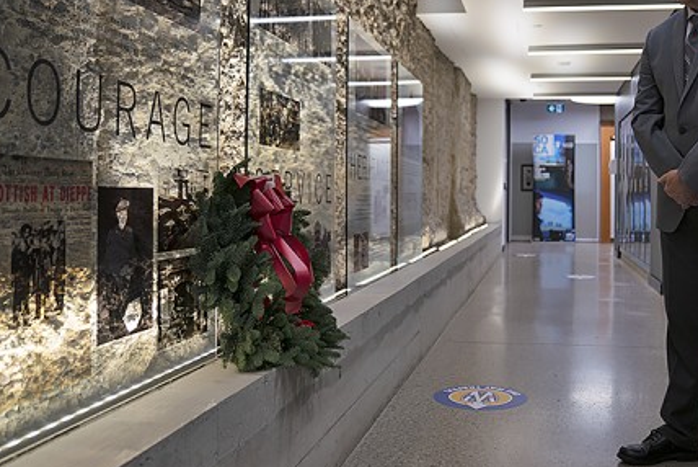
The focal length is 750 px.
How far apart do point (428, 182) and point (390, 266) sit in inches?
108

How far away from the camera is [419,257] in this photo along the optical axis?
627cm

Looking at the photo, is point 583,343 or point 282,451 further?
point 583,343

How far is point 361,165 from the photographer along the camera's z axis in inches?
165

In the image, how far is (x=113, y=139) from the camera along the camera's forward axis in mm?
1790

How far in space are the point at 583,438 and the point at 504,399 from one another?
65cm

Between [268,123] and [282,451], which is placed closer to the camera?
[282,451]

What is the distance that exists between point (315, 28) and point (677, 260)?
1751mm

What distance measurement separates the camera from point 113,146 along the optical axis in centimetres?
179

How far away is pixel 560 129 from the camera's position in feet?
58.5

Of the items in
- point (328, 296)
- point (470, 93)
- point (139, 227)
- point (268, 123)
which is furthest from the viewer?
point (470, 93)

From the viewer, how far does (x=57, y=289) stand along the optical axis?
1.61 meters

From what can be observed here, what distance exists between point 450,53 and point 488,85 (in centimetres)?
321

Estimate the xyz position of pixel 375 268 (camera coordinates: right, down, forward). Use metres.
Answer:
(0.16, 0.21, 4.49)

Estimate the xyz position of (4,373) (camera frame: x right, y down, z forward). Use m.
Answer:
(-0.66, 0.27, 1.47)

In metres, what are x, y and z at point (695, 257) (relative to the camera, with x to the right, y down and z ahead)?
(1.14, 0.08, 2.46)

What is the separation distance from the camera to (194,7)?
2156mm

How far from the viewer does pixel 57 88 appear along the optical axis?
1592 mm

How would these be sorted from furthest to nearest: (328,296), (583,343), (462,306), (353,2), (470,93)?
1. (470,93)
2. (462,306)
3. (583,343)
4. (353,2)
5. (328,296)

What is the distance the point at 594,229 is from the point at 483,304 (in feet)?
38.6

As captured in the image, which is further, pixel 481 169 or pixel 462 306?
pixel 481 169

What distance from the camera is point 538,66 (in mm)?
10296

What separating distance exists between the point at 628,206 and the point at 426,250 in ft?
17.5
